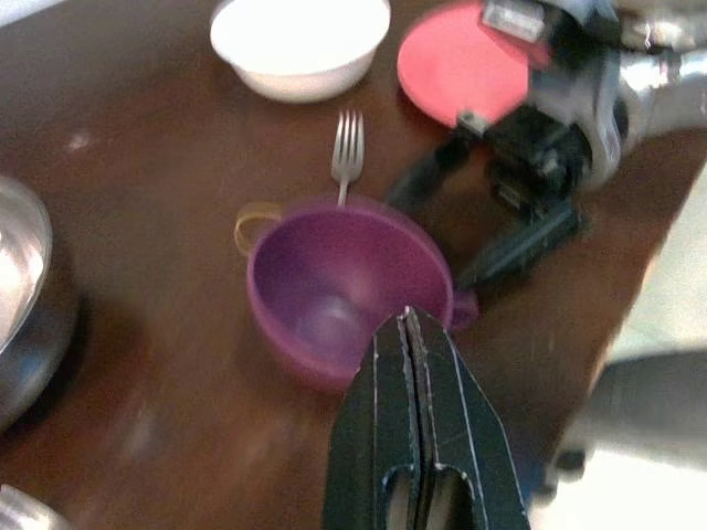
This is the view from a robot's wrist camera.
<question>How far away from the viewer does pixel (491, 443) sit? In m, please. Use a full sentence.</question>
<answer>Relative to the camera, pixel (491, 443) sits at a depth of 0.068m.</answer>
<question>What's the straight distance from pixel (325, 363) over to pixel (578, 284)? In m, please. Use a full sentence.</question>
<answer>The estimated distance from pixel (578, 284) to pixel (325, 363) is 0.164m.</answer>
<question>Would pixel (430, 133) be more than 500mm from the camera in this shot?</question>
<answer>nope</answer>
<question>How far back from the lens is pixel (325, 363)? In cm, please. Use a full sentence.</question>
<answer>Pixel (325, 363) has a depth from the camera of 21.0cm.</answer>
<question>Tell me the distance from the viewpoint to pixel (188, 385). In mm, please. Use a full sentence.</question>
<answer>Looking through the camera, pixel (188, 385) is about 249mm away.</answer>
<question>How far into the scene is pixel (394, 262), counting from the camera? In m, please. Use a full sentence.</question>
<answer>In camera coordinates, pixel (394, 262) has a depth of 0.249m.</answer>
